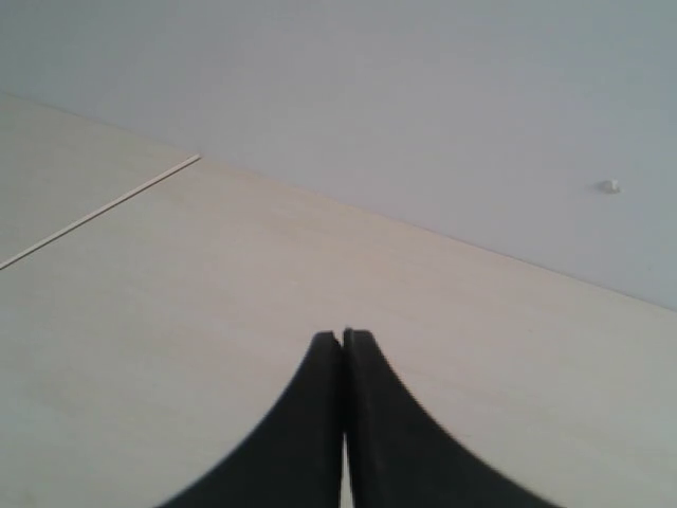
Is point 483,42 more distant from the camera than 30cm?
Yes.

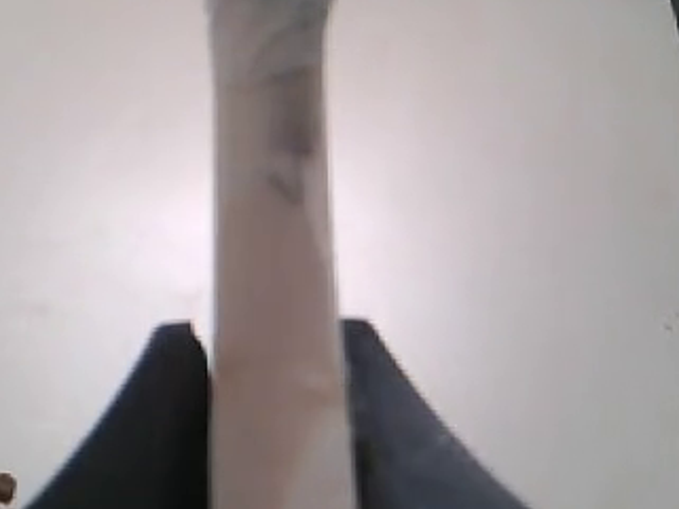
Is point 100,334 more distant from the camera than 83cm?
No.

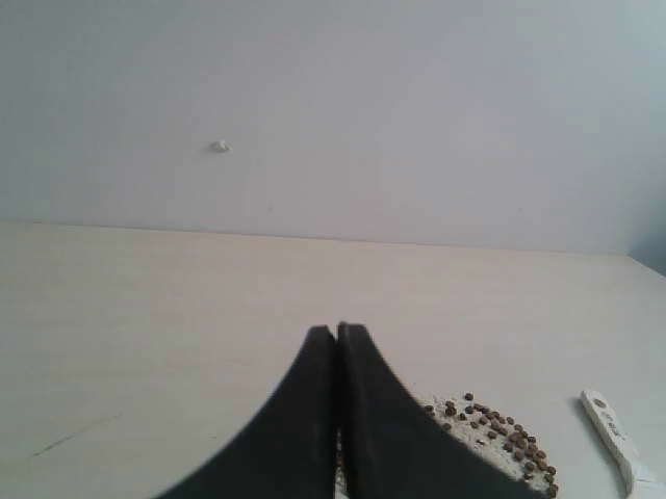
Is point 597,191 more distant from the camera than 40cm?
Yes.

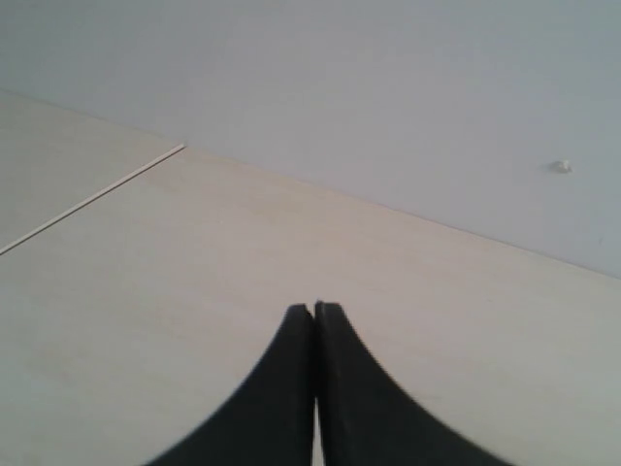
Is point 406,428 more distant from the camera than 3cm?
Yes.

